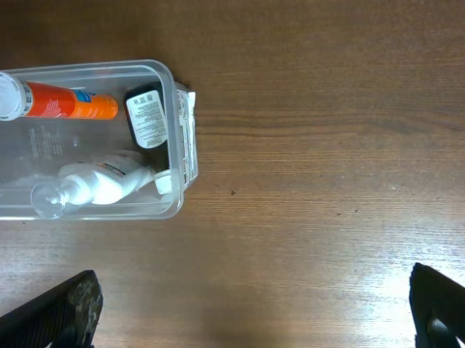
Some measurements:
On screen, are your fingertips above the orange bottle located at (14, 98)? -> no
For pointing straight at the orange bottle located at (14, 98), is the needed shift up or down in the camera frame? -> up
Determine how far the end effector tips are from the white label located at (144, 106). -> 0.260 meters
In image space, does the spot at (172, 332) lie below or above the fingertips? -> below
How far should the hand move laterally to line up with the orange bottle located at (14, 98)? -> left: 0.165 meters
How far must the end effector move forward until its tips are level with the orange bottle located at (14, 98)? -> 0.153 meters
